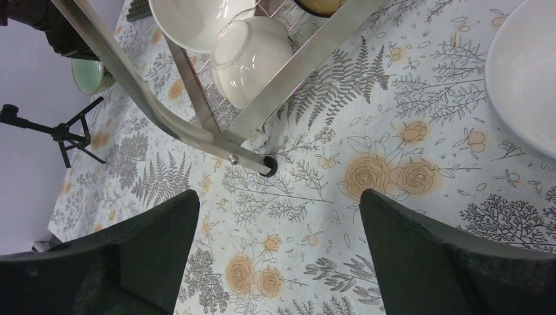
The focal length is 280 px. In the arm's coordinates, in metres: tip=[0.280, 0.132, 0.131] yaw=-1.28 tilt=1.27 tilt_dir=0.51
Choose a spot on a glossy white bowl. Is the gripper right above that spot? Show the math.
Glossy white bowl: at (518, 41)
Spot straight below the gripper: (364, 219)
Error right in the picture ~ 0.124 m
Error up in the picture ~ 0.089 m
Picture right, in the arm's axes = (cos(yaw), sin(yaw)) = (cos(-1.28), sin(-1.28)) = (0.287, -0.958)
Picture up, in the arm's axes = (-sin(yaw), cos(yaw)) = (0.958, 0.287)
Move = error right * picture right + error up * picture up = 0.124 * (0.287, -0.958) + 0.089 * (0.958, 0.287) = (0.121, -0.093) m
Target = tip + move = (0.280, 0.132) + (0.121, -0.093) = (0.401, 0.039) m
Length of the move = sqrt(0.121**2 + (-0.093)**2) = 0.153 m
Lined up (within 0.02 m)? 0.153 >= 0.02, so no
